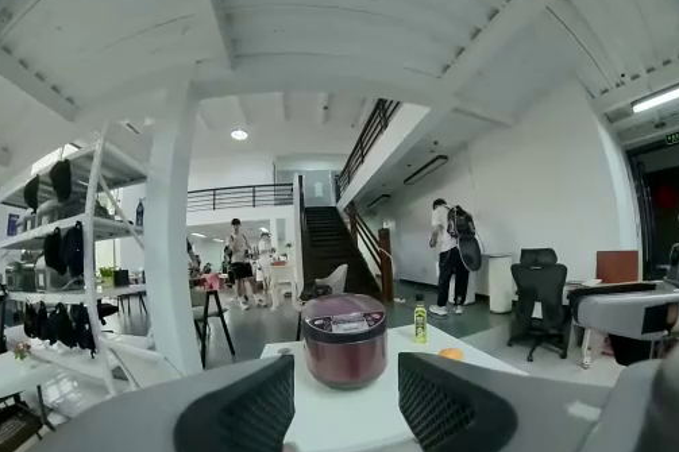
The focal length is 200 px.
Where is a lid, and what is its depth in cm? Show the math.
Location: (343, 317)
Endpoints: (303, 318), (385, 318)
Span in pixels = 385 - 303 = 82 px
Actual span ≈ 21.9 cm
Depth = focal length · actual span / span in pixels = 200 · 21.9 / 82 = 53.4 cm
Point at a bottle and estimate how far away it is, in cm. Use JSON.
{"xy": [421, 335], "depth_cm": 76.5}
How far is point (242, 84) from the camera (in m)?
1.285
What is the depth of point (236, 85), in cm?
128.2
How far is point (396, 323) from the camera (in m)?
2.457
